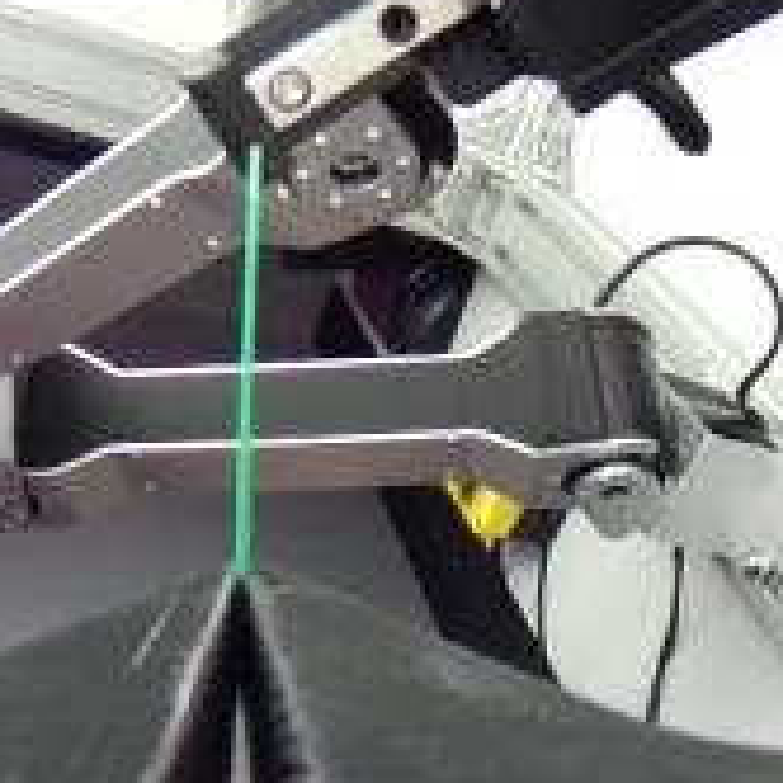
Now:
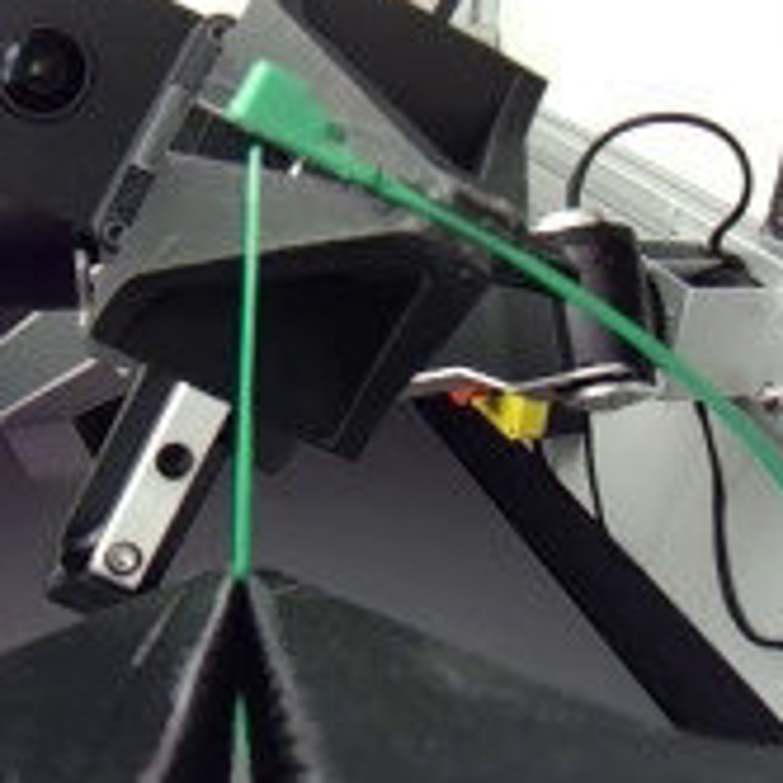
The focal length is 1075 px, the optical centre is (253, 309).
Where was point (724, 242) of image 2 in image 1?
[748, 397]
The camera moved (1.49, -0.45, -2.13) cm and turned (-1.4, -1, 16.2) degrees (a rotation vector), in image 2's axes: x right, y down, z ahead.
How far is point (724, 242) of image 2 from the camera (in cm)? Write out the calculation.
In image 1: (748, 397)
Lens distortion: too large to triangulate
Depth by eye ≈ 49.9 cm
